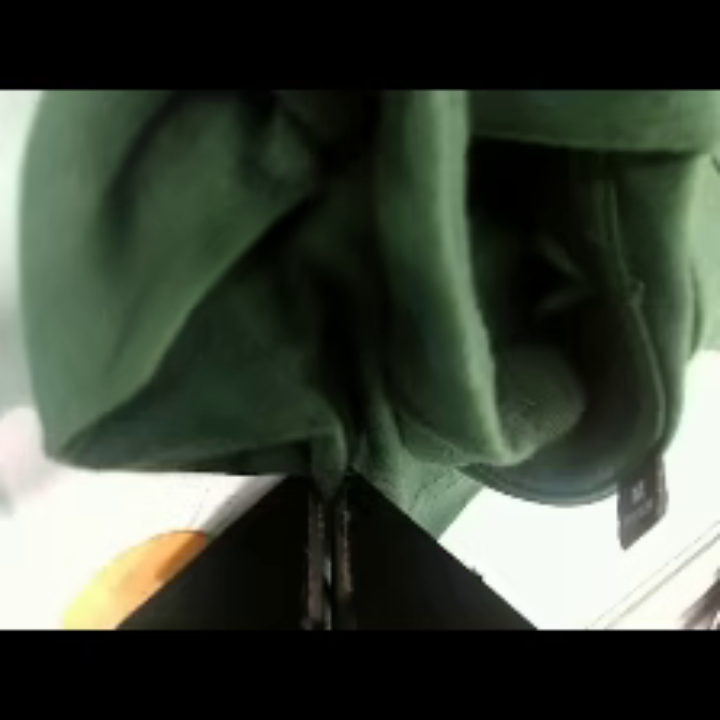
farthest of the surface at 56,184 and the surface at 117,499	The surface at 117,499.
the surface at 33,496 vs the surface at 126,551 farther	The surface at 126,551.
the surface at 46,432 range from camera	12.3 cm.
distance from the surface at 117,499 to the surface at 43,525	1.3 cm.
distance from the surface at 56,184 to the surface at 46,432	4.1 cm.
